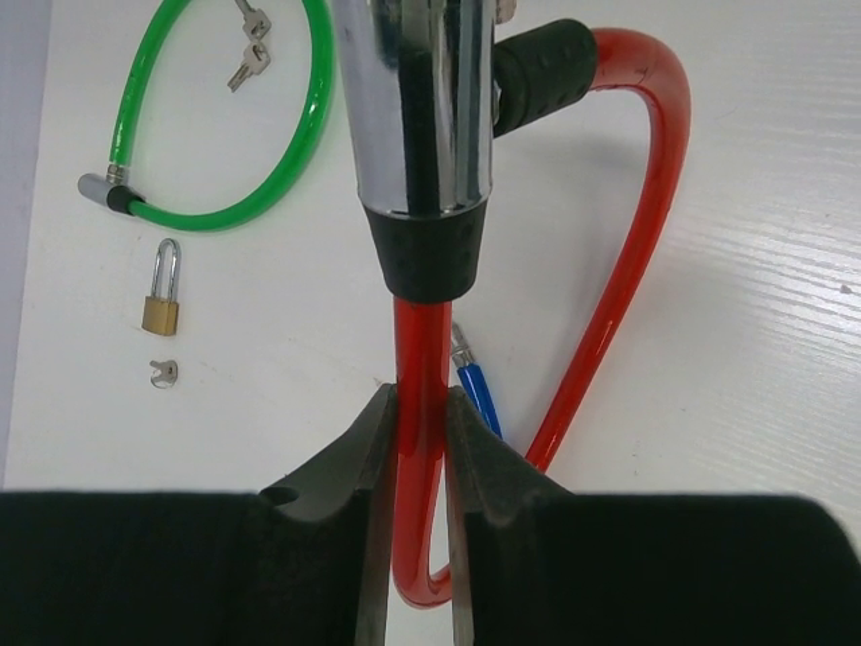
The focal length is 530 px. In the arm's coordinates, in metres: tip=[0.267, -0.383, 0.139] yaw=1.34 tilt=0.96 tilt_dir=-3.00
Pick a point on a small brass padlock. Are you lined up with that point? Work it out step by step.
Small brass padlock: pixel (159, 310)
Where the gripper would land if it went straight down: (543, 365)
Gap right in the image ≈ -0.297 m
Gap up in the image ≈ 0.032 m
Image right, in the arm's axes = (cos(yaw), sin(yaw)) = (cos(1.34), sin(1.34)) = (0.229, 0.973)
Image up, in the arm's axes = (-sin(yaw), cos(yaw)) = (-0.973, 0.229)
Move = gap right × image right + gap up × image up = -0.297 × (0.229, 0.973) + 0.032 × (-0.973, 0.229) = (-0.099, -0.282) m
Goal = tip + move = (0.267, -0.383) + (-0.099, -0.282) = (0.168, -0.665) m
Distance to move = √((-0.099)² + (-0.282)²) = 0.299 m
Lined up (within 0.02 m)? 0.299 ≥ 0.02, so no
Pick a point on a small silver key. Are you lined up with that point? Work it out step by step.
Small silver key: pixel (256, 59)
Where the gripper would land if it went straight down: (543, 365)
Gap right in the image ≈ -0.191 m
Gap up in the image ≈ 0.197 m
Image right, in the arm's axes = (cos(yaw), sin(yaw)) = (cos(1.34), sin(1.34)) = (0.229, 0.973)
Image up, in the arm's axes = (-sin(yaw), cos(yaw)) = (-0.973, 0.229)
Move = gap right × image right + gap up × image up = -0.191 × (0.229, 0.973) + 0.197 × (-0.973, 0.229) = (-0.235, -0.141) m
Goal = tip + move = (0.267, -0.383) + (-0.235, -0.141) = (0.032, -0.524) m
Distance to move = √((-0.235)² + (-0.141)²) = 0.274 m
Lined up (within 0.02 m)? 0.274 ≥ 0.02, so no
